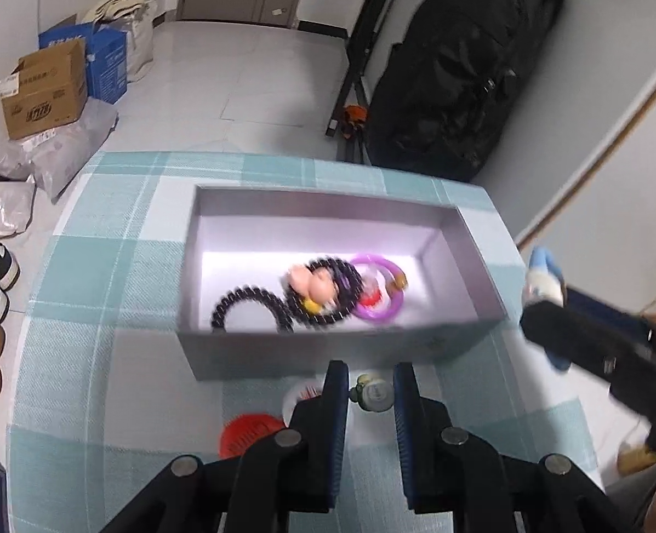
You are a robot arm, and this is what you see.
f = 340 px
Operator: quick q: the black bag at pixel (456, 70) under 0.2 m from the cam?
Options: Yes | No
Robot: No
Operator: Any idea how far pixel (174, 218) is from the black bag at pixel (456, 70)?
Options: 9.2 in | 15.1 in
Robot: 15.1 in
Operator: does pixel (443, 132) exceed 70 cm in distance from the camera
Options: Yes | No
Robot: No
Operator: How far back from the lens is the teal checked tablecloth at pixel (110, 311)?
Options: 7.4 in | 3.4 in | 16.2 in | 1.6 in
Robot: 7.4 in
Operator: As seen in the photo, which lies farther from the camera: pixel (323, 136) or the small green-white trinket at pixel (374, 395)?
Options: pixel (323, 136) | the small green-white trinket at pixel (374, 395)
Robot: pixel (323, 136)
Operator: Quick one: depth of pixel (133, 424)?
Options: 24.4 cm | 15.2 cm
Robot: 15.2 cm
